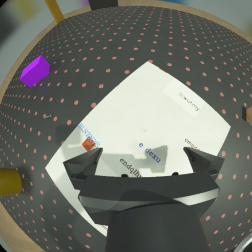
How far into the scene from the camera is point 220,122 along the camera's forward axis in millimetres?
148

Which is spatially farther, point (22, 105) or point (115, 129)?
point (22, 105)

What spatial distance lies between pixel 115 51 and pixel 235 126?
0.30 meters

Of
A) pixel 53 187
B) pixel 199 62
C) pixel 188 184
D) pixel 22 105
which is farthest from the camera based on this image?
pixel 22 105

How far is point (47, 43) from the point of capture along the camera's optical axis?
1.063 feet

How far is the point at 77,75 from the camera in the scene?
0.22 meters

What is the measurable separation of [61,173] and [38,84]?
0.847 ft

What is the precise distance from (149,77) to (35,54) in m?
0.52

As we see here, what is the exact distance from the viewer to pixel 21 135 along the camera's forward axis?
0.20 m

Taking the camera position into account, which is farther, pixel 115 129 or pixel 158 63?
pixel 158 63

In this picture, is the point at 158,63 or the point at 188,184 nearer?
the point at 188,184

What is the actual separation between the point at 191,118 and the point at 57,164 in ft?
0.80

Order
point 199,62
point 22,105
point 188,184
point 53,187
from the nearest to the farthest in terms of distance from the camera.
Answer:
point 188,184 < point 53,187 < point 199,62 < point 22,105

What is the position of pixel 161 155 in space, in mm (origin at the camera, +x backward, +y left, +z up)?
(-151, -50, -43)

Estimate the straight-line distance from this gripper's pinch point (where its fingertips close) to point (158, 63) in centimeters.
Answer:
17.7

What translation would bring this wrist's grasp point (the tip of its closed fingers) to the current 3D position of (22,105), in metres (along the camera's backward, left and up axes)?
(-0.108, 0.332, 0.087)

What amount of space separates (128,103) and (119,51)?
142 mm

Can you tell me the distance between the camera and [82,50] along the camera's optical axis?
24.6 cm

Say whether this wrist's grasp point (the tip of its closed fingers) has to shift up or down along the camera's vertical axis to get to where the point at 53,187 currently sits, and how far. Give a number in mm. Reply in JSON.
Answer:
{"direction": "down", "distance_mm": 87}

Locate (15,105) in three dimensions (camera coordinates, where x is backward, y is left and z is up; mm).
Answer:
(-243, 371, 68)

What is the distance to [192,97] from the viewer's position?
167 mm

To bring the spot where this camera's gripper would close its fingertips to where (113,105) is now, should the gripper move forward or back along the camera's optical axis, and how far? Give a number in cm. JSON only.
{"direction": "forward", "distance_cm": 5.8}

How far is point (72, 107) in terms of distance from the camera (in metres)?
0.19

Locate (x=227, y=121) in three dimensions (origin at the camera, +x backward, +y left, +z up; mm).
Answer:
(-146, -188, 8)

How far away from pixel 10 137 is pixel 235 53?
77.1cm

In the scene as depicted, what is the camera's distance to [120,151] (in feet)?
0.53

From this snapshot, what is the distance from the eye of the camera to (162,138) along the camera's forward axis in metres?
0.16
